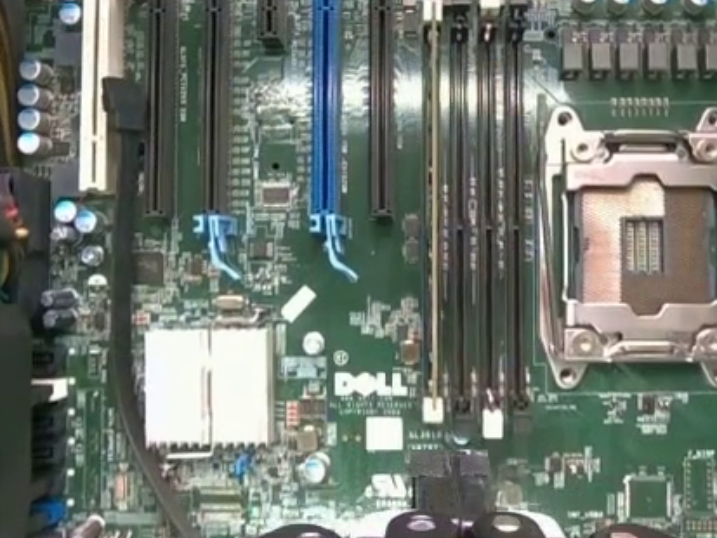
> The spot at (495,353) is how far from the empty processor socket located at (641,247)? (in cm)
6.6
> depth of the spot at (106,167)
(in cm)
25.0
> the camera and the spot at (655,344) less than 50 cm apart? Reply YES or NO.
YES
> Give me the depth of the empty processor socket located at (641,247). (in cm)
24.2
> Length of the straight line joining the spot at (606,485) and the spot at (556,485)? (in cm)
1.9
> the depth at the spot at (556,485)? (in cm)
24.5
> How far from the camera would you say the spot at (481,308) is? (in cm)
24.5
